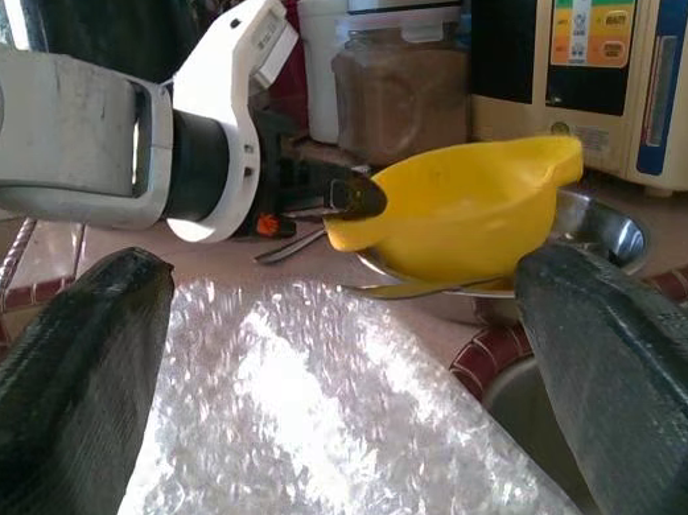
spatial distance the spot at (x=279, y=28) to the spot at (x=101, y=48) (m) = 0.225
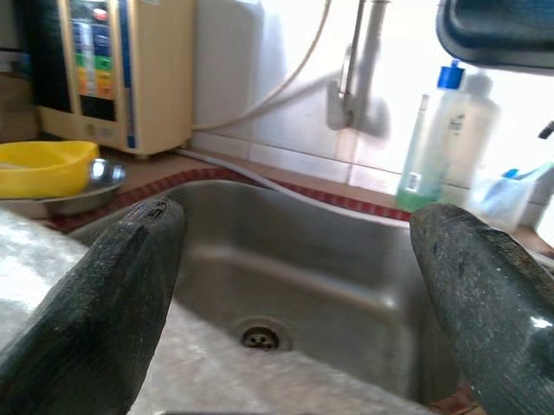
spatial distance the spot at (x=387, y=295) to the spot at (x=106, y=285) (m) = 0.515
